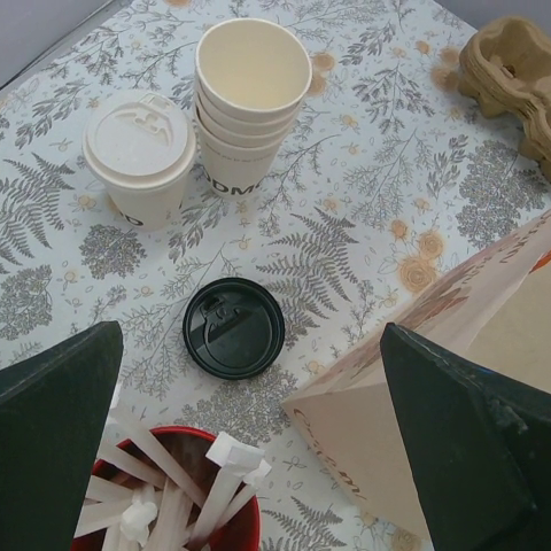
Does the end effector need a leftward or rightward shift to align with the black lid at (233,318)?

left

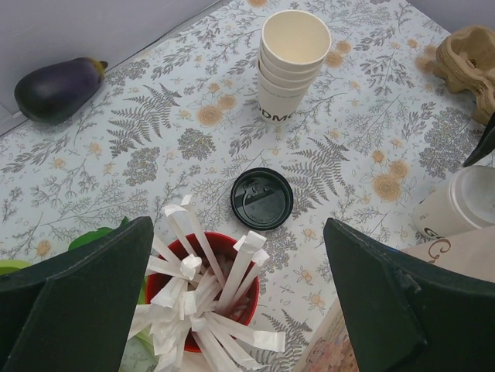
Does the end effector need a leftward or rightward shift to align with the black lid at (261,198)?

right

